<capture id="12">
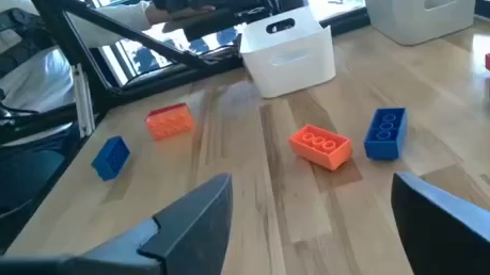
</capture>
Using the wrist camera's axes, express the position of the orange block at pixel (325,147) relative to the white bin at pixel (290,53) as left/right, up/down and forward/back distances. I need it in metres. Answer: 0.033 to the right, then 0.128 down, then 0.152 back
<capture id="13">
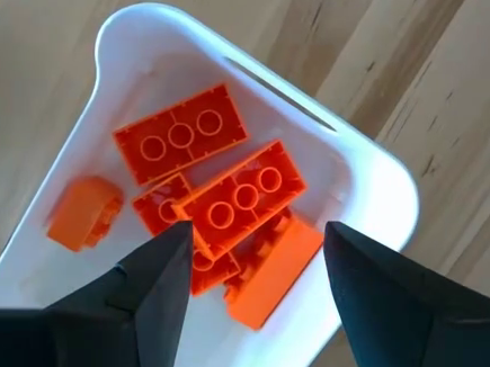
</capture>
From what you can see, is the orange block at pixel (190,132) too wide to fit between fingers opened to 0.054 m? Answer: no
